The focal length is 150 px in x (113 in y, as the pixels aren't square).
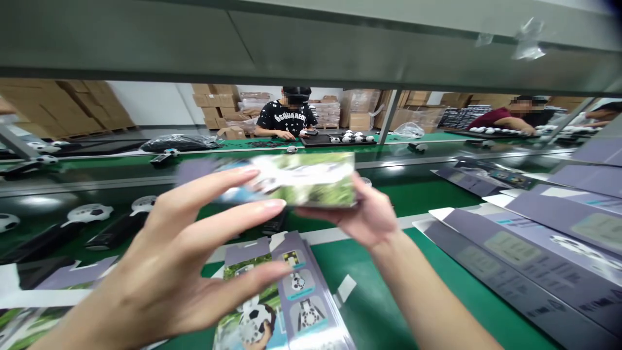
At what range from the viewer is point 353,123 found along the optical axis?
18.235ft

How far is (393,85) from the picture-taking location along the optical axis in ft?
3.14

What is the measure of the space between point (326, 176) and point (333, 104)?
19.438 feet

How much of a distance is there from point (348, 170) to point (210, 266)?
32.6cm

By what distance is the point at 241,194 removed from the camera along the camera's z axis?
0.618 feet

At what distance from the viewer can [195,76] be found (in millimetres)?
1000

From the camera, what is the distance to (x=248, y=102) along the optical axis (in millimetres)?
5524

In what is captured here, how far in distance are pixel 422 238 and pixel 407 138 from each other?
1339mm

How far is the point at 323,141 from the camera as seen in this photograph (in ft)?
4.02

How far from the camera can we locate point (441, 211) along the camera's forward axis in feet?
1.13

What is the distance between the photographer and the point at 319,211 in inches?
8.02

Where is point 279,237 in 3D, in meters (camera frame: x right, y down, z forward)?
(-0.076, 0.179, 0.315)

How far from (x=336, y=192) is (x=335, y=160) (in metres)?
0.05

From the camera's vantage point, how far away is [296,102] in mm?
1163

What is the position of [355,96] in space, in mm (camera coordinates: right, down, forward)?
(1396, -3509, 5277)

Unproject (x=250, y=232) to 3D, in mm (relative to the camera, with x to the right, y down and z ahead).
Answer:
(-151, 183, 349)
